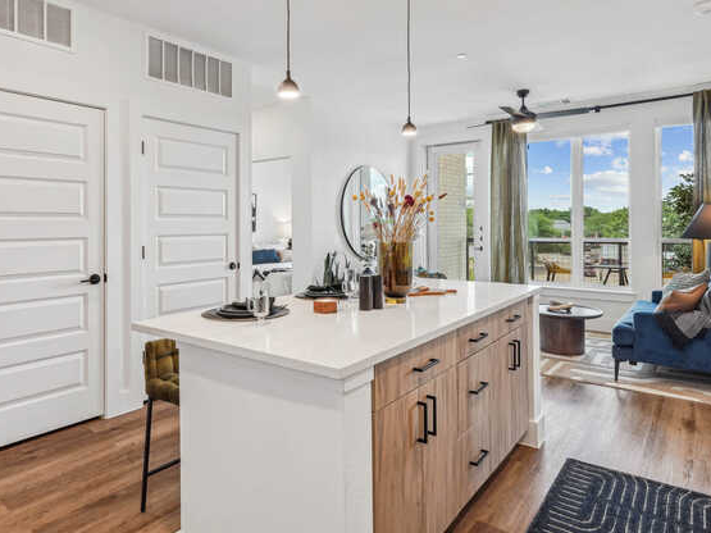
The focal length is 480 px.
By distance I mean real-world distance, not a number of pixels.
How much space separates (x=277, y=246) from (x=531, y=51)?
3691 mm

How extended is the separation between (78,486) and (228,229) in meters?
2.14

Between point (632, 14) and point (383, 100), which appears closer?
point (632, 14)

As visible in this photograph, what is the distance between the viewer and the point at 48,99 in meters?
2.79

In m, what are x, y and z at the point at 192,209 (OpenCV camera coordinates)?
(-1.23, -0.43, 3.60)

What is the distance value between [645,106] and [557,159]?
3.39 ft

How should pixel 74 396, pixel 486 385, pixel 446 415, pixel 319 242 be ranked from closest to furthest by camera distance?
1. pixel 446 415
2. pixel 486 385
3. pixel 74 396
4. pixel 319 242

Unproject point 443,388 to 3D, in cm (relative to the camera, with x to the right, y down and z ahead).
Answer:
(31, 43, 170)

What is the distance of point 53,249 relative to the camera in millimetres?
2826

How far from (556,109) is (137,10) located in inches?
180

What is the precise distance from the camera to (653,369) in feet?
13.3

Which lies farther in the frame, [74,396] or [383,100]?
[383,100]

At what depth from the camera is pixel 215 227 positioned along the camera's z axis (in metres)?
3.76

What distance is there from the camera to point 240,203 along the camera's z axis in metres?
3.93

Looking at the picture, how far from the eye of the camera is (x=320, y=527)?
4.29ft

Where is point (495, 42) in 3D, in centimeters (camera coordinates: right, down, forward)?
(107, -172, 373)

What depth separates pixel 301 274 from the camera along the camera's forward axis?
516 cm

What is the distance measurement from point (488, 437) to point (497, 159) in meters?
4.60

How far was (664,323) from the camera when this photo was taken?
3.57 meters

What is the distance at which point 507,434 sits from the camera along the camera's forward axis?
7.59 ft

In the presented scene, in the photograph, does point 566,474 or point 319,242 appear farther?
point 319,242

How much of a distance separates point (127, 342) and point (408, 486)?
7.95 ft

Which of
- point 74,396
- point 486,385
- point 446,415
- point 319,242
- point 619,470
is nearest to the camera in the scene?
point 446,415
